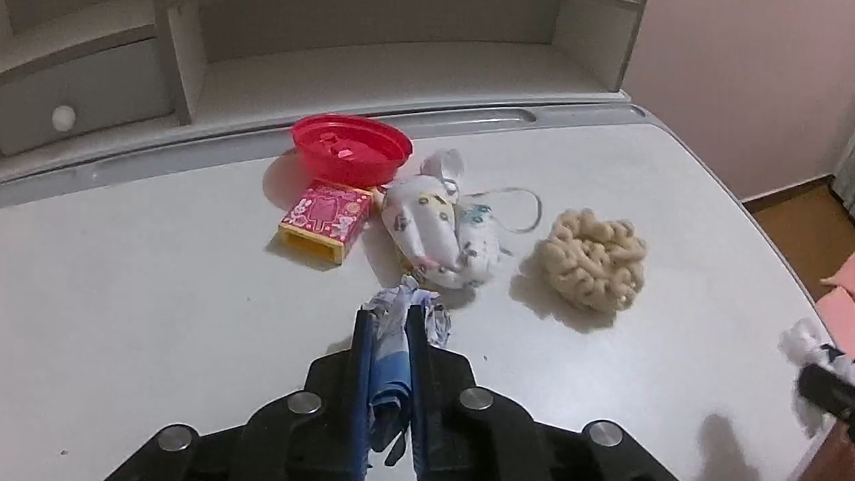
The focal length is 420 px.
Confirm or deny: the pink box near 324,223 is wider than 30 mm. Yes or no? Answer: yes
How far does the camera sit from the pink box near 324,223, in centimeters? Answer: about 24 cm
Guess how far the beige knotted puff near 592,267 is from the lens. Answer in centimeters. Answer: about 21 cm
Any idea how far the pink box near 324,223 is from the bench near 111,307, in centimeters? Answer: about 14 cm
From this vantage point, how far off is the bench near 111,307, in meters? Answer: about 0.21 m
